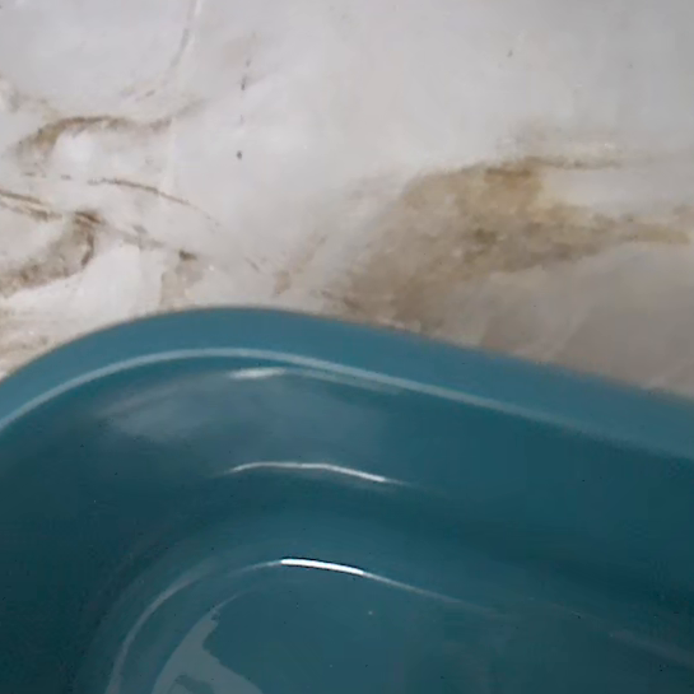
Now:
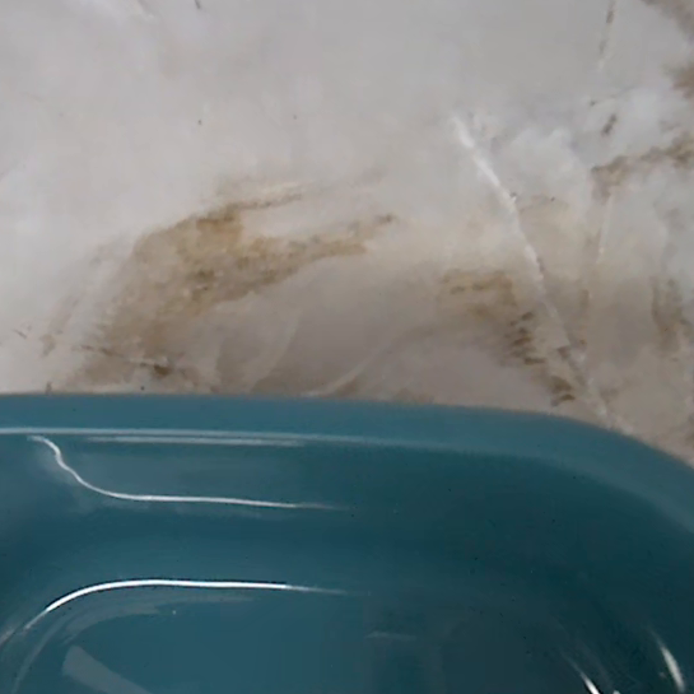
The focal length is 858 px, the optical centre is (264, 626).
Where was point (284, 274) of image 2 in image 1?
[582, 252]
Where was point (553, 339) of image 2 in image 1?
out of view
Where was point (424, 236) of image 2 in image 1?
out of view
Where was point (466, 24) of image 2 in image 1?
out of view
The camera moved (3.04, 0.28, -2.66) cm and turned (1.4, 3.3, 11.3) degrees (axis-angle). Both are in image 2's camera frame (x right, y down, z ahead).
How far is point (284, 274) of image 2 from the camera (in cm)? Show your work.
Same point in image 1: (582, 252)
Lens distortion: small, but non-square pixels can throw off triangulation
Estimated depth ≈ 18.3 cm
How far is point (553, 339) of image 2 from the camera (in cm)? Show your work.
Same point in image 1: out of view, so can't triangulate
Estimated depth ≈ 17.4 cm
